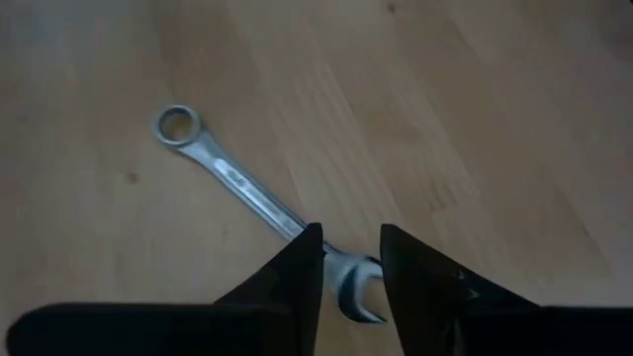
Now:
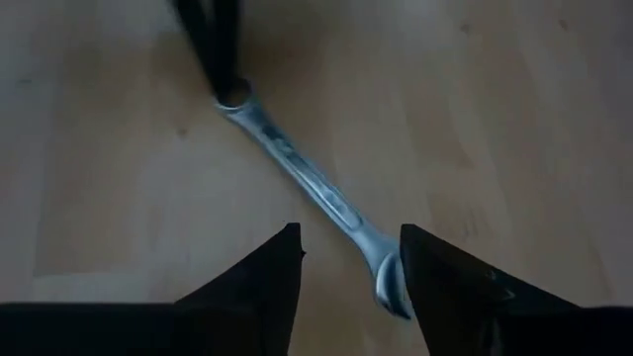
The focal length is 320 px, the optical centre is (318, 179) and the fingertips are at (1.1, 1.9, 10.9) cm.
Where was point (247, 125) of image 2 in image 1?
[199, 157]
